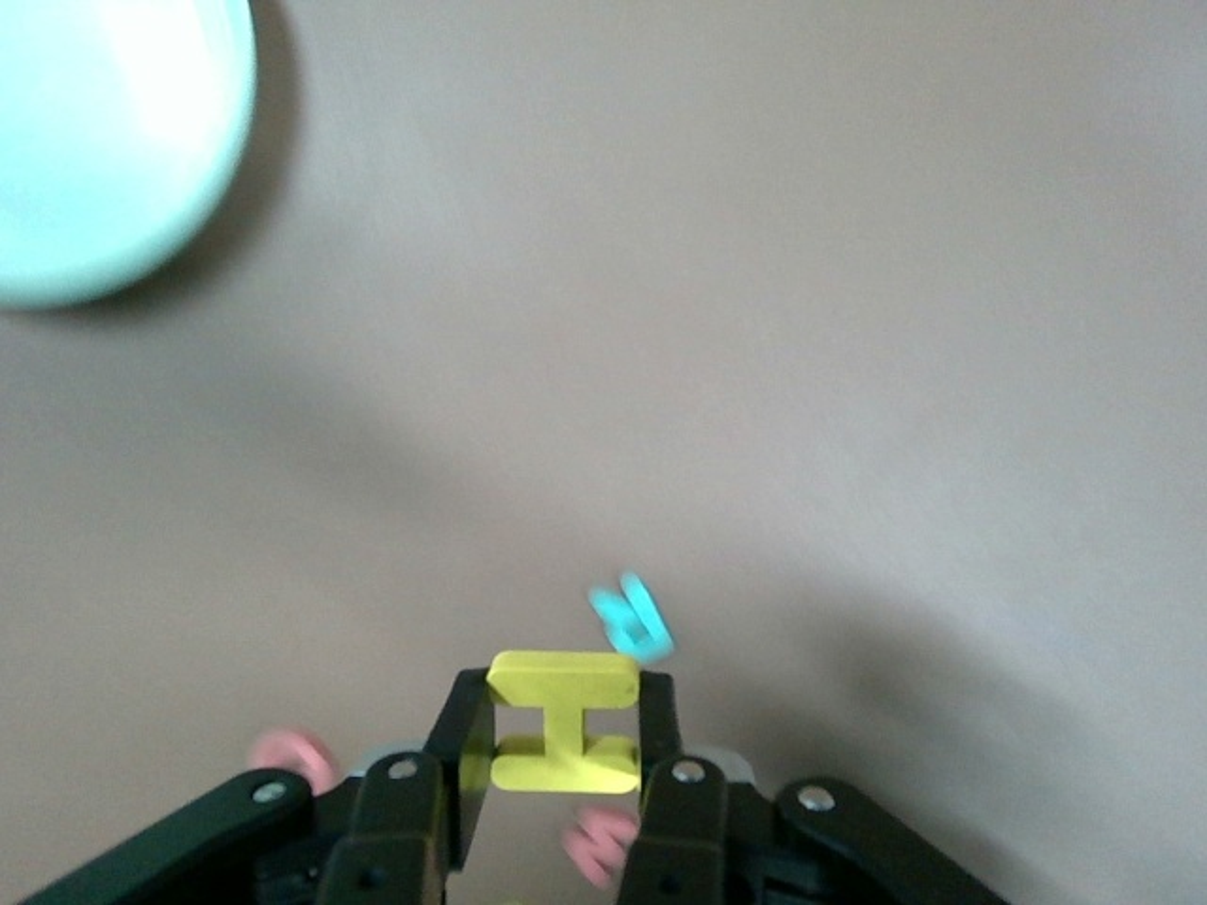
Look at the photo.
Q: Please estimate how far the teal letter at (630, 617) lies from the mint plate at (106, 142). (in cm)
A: 31 cm
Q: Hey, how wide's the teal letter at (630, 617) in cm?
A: 3 cm
